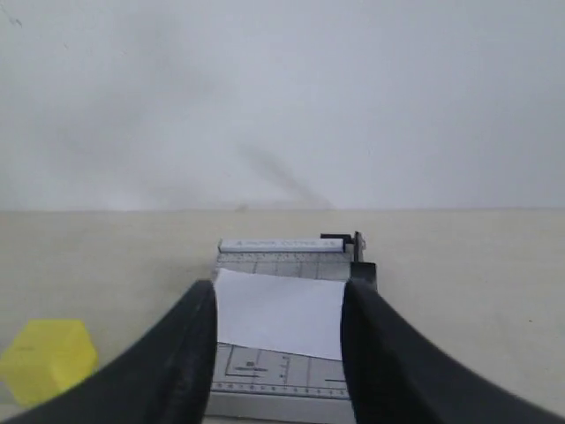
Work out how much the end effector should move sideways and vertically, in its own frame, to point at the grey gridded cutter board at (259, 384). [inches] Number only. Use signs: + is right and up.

[-0.6, -9.2]

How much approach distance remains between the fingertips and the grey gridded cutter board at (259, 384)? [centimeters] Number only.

21.5

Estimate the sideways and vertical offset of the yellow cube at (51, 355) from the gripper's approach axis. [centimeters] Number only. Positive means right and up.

[-21.6, -22.0]

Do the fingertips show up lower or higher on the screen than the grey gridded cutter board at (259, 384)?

higher

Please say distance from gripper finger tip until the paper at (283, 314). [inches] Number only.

14.6

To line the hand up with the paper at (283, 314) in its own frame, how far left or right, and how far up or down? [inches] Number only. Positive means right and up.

[0.3, -8.6]

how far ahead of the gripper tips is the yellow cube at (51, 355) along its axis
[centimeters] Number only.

24.0

